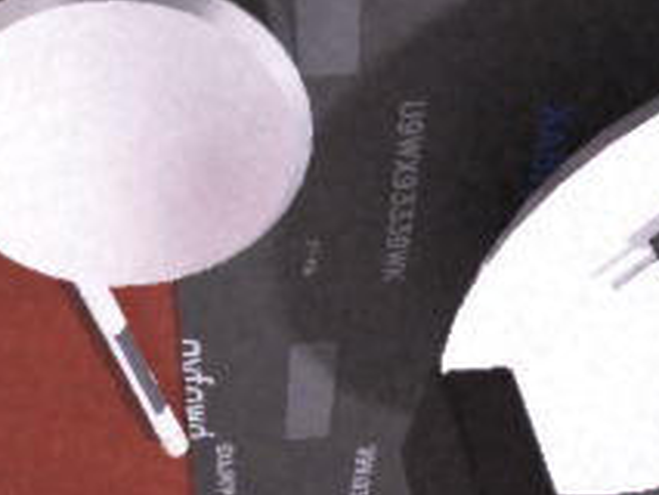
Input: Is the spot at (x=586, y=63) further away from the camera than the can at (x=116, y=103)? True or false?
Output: True.
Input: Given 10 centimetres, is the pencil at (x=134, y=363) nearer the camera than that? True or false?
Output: False.
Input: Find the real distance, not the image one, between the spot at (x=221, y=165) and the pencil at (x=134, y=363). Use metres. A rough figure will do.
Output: Approximately 0.11 metres.
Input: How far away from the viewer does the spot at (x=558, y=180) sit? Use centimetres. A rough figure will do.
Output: 22 centimetres or so.
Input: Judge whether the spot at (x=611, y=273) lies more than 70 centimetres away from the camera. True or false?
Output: False.
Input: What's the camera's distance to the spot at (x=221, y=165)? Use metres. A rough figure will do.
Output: 0.20 metres, roughly.
